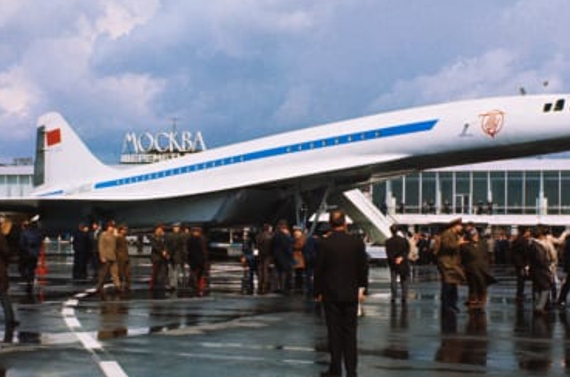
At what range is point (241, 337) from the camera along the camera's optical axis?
11.6 m

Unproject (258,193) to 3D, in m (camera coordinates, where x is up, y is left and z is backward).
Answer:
(-0.19, 0.91, -32.31)

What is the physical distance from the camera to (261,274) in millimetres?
21243

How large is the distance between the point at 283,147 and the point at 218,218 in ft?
12.7

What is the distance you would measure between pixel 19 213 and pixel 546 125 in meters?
24.0

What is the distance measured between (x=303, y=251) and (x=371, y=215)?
16.6 metres

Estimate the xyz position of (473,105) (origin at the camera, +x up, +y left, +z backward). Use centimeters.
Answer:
(234, -535, -2660)

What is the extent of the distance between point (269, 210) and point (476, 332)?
2085 centimetres

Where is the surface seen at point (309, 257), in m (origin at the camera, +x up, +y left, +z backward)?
(-1.38, -0.50, -18.71)

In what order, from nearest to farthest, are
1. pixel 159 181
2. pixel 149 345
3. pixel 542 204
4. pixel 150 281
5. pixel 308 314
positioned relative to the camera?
pixel 149 345, pixel 308 314, pixel 150 281, pixel 159 181, pixel 542 204

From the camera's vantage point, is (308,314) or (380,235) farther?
(380,235)

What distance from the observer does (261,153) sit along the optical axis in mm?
32373

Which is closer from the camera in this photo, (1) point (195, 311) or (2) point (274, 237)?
(1) point (195, 311)

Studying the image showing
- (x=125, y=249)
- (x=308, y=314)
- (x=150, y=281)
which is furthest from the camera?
(x=150, y=281)

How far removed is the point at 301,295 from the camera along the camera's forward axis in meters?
19.6

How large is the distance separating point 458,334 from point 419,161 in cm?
1590

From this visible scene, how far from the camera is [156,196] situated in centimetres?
3461

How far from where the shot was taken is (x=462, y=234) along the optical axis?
1717 cm

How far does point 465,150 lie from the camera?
1055 inches

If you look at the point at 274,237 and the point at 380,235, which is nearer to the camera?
the point at 274,237

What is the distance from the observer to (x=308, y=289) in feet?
60.5

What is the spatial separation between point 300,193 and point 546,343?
2070 cm

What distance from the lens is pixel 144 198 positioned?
3492cm
